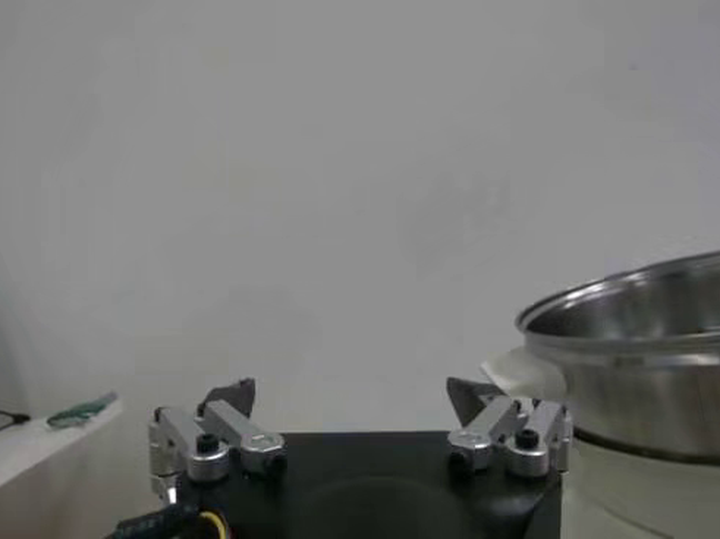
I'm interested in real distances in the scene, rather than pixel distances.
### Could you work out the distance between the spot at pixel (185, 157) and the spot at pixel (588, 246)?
That's roughly 60.9 centimetres.

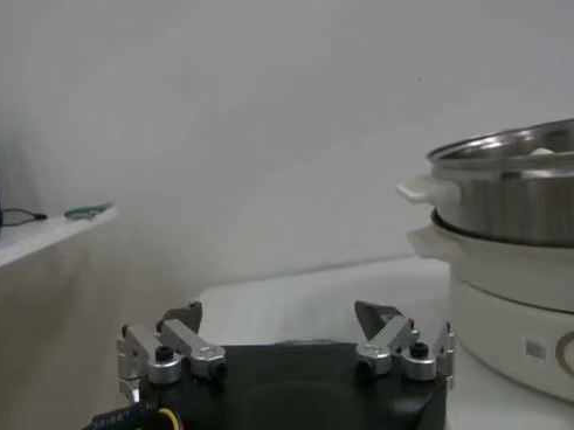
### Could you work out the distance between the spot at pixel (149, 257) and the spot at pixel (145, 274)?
That's roughly 3.8 centimetres.

